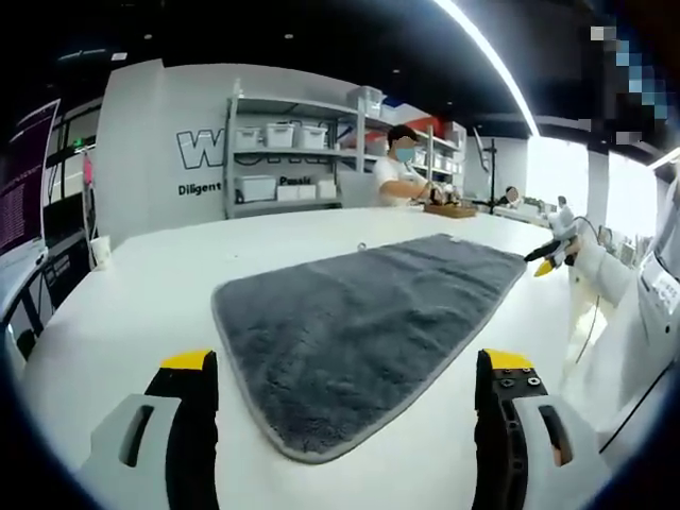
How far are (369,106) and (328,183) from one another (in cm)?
119.9

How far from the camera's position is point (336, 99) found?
2799 millimetres

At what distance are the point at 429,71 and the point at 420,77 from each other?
0.757 feet

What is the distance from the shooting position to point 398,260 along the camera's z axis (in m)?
0.47

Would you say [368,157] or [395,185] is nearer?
[395,185]

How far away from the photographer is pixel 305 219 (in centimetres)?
98.0

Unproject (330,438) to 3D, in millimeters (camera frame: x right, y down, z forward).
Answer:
(-9, 130, 120)

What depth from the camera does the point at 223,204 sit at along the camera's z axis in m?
2.36

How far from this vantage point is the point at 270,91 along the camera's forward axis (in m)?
2.24

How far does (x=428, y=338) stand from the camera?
0.23 metres

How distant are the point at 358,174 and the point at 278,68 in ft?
7.00

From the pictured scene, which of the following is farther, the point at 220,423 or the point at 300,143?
the point at 300,143

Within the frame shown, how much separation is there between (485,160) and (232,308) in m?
2.20

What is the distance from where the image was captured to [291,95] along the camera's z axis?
2408 millimetres

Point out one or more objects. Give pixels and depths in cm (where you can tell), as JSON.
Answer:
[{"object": "white bench", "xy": [138, 299]}, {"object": "bench stand metal shelves", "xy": [293, 154]}, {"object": "person", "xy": [402, 170], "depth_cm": 159.0}]

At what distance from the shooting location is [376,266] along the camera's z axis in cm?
43.7

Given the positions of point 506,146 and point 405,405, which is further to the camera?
point 506,146

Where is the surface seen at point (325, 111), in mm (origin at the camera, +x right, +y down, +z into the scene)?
(-222, -1744, 2337)
